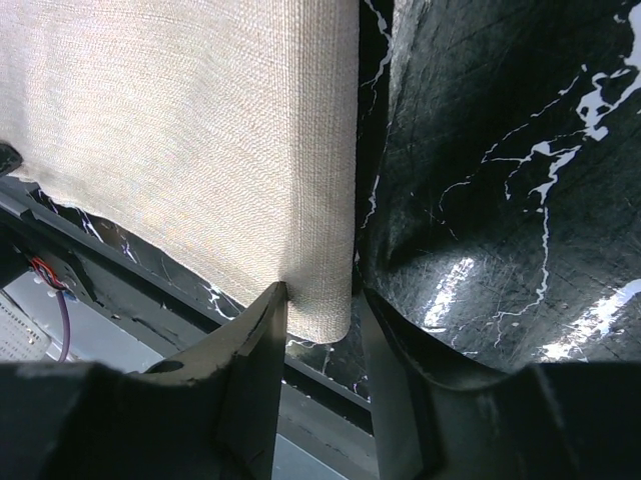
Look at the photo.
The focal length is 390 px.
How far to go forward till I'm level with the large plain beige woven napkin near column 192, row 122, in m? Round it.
0.04 m
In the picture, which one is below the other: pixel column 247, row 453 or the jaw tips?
pixel column 247, row 453
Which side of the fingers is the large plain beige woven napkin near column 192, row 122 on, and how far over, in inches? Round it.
2 in to the left
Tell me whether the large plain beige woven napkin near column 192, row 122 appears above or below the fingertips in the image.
above
